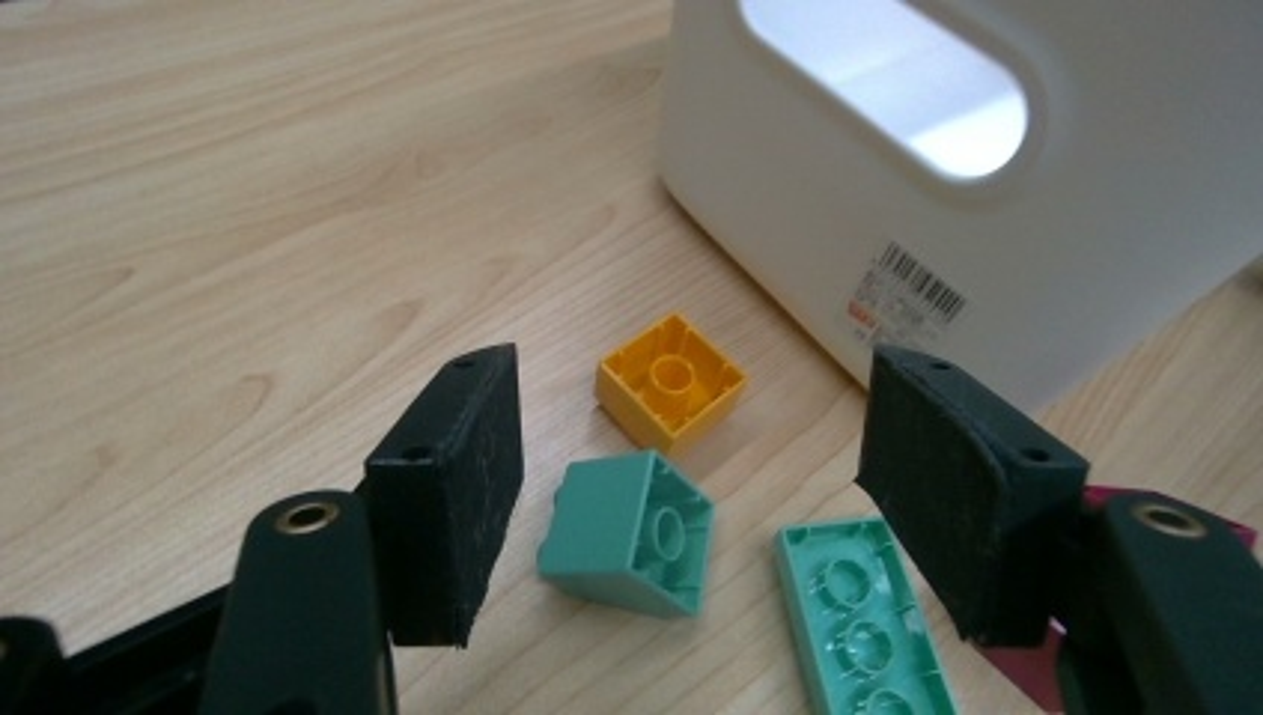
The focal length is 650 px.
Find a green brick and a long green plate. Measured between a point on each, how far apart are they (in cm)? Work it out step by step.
Green brick: at (630, 537), depth ≈ 14.8 cm
Long green plate: at (856, 627), depth ≈ 16.4 cm
Difference in the image plane ≈ 6.4 cm
Depth difference = 16.4 - 14.8 = 1.6 cm
Distance = √(difference in the image plane² + depth difference²) = √(6.4² + 1.6²) = 6.6 cm
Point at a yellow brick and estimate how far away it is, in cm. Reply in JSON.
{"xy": [671, 376], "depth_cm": 19.1}
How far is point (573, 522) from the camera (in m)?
0.16
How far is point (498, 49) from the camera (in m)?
0.30
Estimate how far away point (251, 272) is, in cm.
21.4
